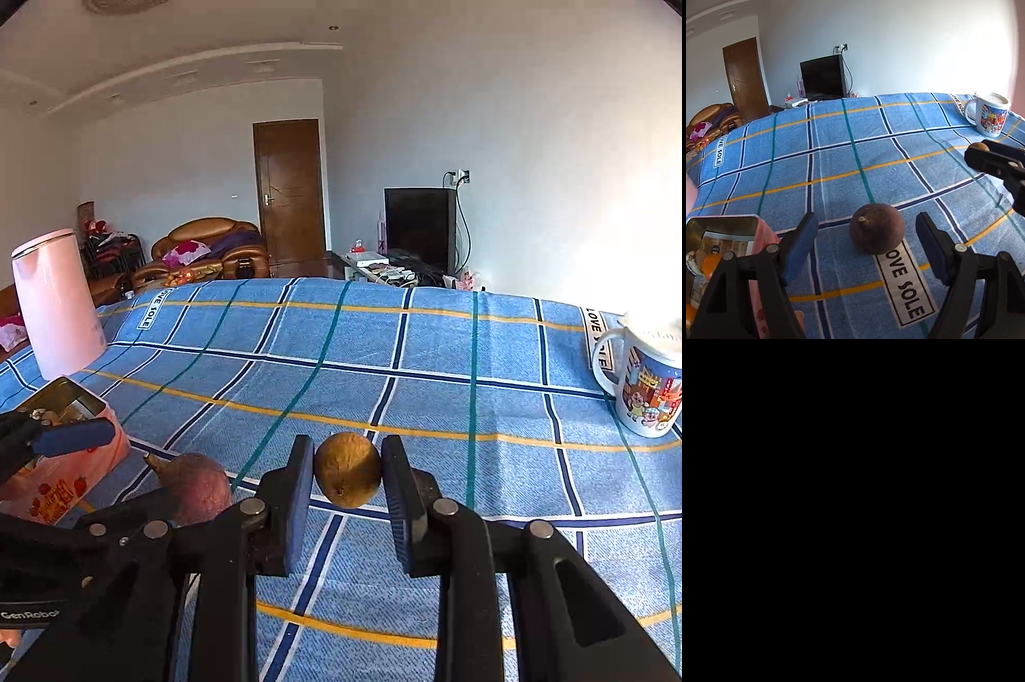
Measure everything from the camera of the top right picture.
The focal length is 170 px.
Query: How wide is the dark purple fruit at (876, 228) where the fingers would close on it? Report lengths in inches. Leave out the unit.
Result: 2.0
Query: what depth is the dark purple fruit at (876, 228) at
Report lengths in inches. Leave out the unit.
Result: 5.2
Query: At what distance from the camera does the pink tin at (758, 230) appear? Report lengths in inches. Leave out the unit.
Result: 4.7
